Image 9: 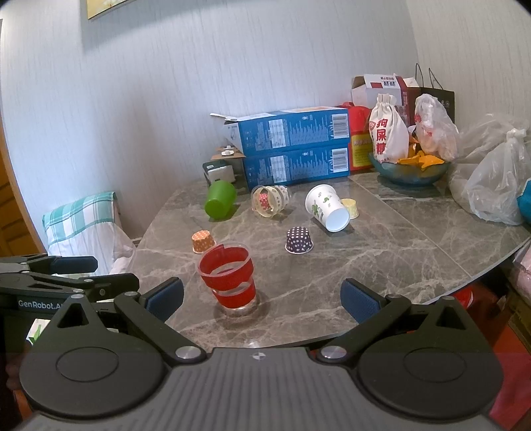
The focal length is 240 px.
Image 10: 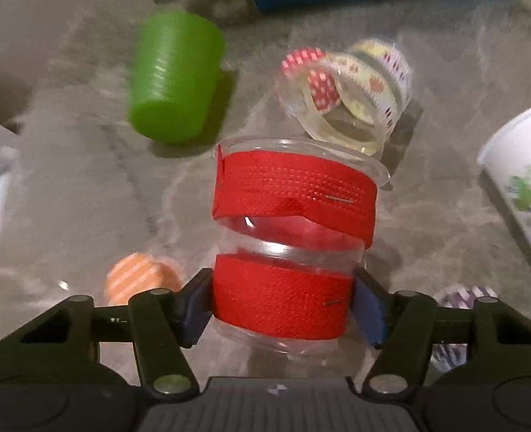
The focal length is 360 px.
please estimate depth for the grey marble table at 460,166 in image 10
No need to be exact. 216 mm
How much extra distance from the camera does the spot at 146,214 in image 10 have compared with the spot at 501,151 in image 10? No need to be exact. 84 mm
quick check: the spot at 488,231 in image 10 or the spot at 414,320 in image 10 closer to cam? the spot at 414,320 in image 10
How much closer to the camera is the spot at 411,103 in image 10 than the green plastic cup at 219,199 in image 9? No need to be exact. 308 mm
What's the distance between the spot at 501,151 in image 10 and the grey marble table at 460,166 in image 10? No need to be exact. 50 mm
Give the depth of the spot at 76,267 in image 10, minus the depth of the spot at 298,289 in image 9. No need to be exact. -87 mm
